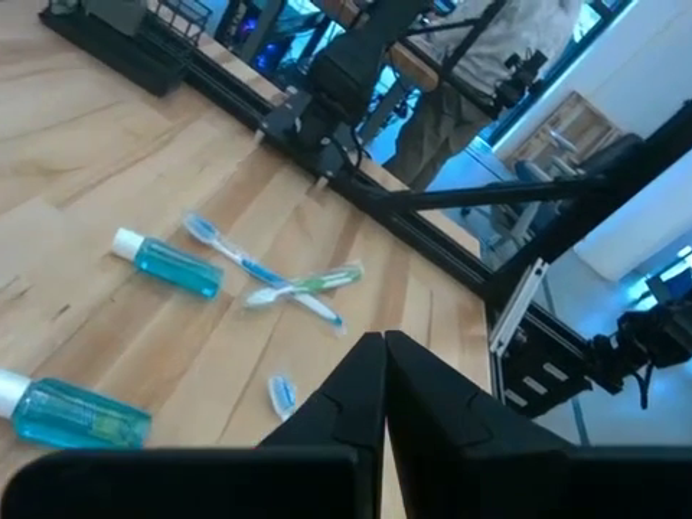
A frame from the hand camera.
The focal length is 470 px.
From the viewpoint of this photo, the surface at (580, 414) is 101.0 inches away.
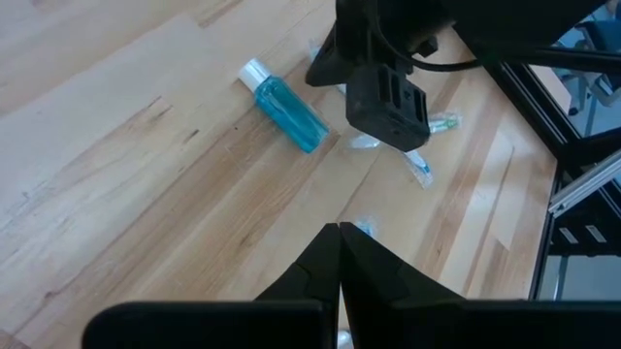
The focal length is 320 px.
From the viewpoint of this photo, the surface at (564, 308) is 1.4 inches away.
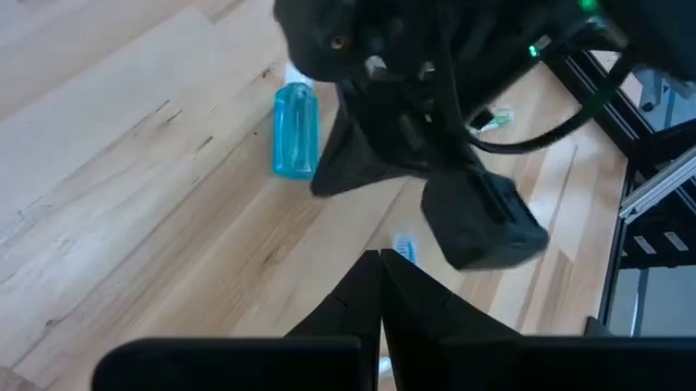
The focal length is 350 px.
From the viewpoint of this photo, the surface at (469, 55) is 5.3 inches away.
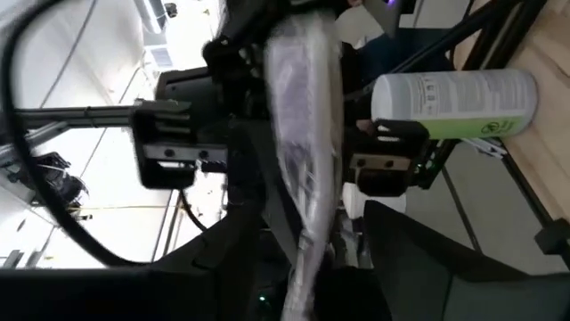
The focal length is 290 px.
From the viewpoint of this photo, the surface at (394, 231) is 3.2 inches away.
